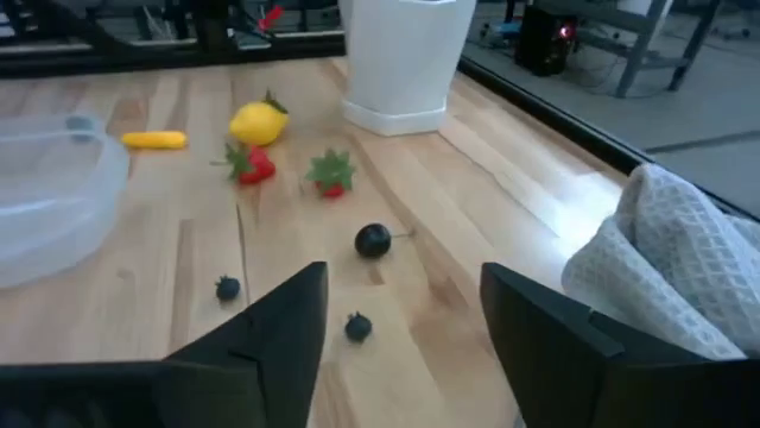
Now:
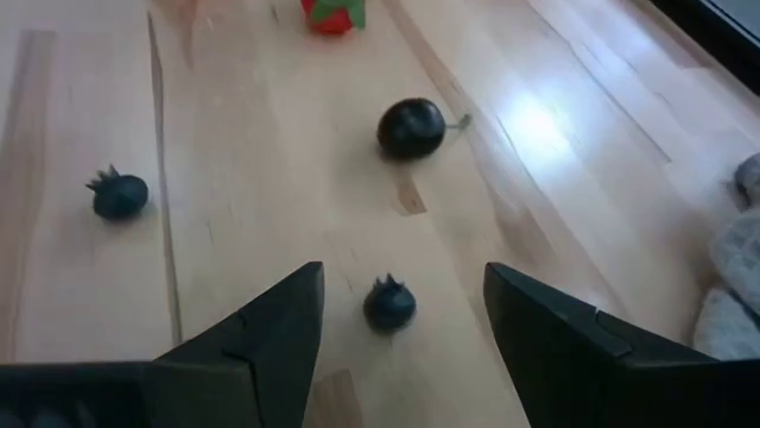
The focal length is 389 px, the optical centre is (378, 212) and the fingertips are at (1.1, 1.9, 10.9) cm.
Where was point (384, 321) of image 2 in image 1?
[355, 334]
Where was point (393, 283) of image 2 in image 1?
[359, 315]
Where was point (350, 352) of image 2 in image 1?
[336, 352]
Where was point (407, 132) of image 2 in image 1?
[370, 242]
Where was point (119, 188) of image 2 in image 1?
[228, 284]
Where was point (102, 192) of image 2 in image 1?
[220, 286]
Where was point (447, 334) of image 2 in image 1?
[392, 343]
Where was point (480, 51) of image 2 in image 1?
[430, 190]
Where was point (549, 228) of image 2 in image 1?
[462, 286]
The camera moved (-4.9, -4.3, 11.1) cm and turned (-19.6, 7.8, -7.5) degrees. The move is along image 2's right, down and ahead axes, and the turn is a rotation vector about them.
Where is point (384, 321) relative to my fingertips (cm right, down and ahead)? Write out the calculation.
Same point in image 1: (355, 334)
Lens distortion: small
Without the rotation = (355, 334) rotated by (19.6, -7.8, 7.5) degrees = (296, 191)
Parallax in y = 191 - 321 = -130 px
Pixels from centre = 191 - 212 = -21 px
Depth = (focal length × move down - pixels from centre × move ahead) / parallax = (389 × (-4.3) - (-21) × 11.1) / (-130) = (-1672.7 - (-233.1)) / (-130) = -1439.6 / (-130) = 11.1 cm
Right of the camera = (x - centre x) × depth / focal length = (384 - 378) × 11.1 / 389 = 0.2 cm
Down from the camera = (y - centre y) × depth / focal length = (321 - 212) × 11.1 / 389 = 3.1 cm
Offset = (right, down, depth) - fingertips = (0.2, 3.1, 11.1) - (1.1, 1.9, 10.9) = (-0.9, 1.2, 0.2) cm
Between the fingers? maybe
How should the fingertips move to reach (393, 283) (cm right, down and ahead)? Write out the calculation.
Same point in image 1: (359, 315)
Lens distortion: small
Without the rotation = (359, 315) rotated by (19.6, -7.8, 7.5) degrees = (302, 174)
Parallax in y = 174 - 283 = -109 px
Pixels from centre = 174 - 212 = -38 px
Depth = (focal length × move down - pixels from centre × move ahead) / parallax = (389 × (-4.3) - (-38) × 11.1) / (-109) = (-1672.7 - (-421.8)) / (-109) = -1250.9 / (-109) = 11.5 cm
Right of the camera = (x - centre x) × depth / focal length = (393 - 378) × 11.5 / 389 = 0.4 cm
Down from the camera = (y - centre y) × depth / focal length = (283 - 212) × 11.5 / 389 = 2.1 cm
Offset = (right, down, depth) - fingertips = (0.4, 2.1, 11.5) - (1.1, 1.9, 10.9) = (-0.7, 0.2, 0.6) cm
Between the fingers? yes
